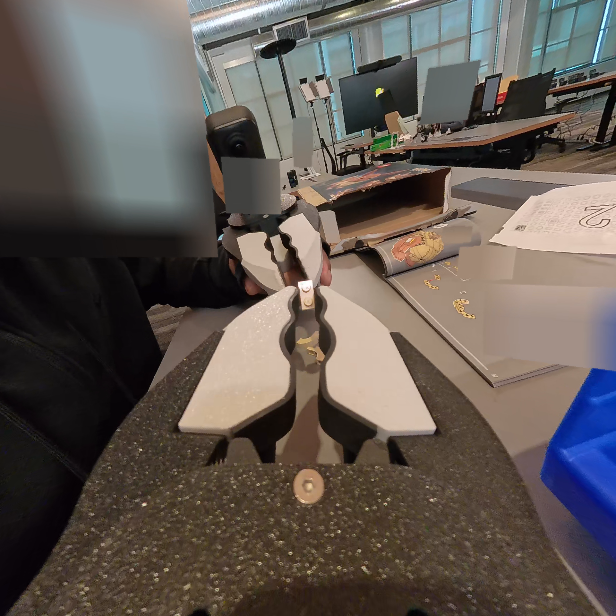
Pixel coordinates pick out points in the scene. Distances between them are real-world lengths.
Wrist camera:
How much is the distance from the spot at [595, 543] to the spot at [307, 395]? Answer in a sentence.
The distance from the spot at [595, 543] to the spot at [307, 395] is 16.9 centimetres.
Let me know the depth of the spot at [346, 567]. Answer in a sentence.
The spot at [346, 567] appears at a camera distance of 4.0 centimetres.
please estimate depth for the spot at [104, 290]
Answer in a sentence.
In camera coordinates, the spot at [104, 290] has a depth of 28.5 centimetres.
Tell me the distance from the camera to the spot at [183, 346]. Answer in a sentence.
The spot at [183, 346] is at a depth of 33.8 centimetres.
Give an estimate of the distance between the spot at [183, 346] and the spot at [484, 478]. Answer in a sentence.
The 3D distance between the spot at [183, 346] and the spot at [484, 478] comes to 34.7 centimetres.
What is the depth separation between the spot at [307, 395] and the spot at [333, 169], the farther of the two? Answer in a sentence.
The range offset of the spot at [333, 169] beyond the spot at [307, 395] is 424.5 centimetres.
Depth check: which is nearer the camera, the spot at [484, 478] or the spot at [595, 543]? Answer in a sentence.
The nearer to the camera, of the spot at [484, 478] and the spot at [595, 543], is the spot at [484, 478].
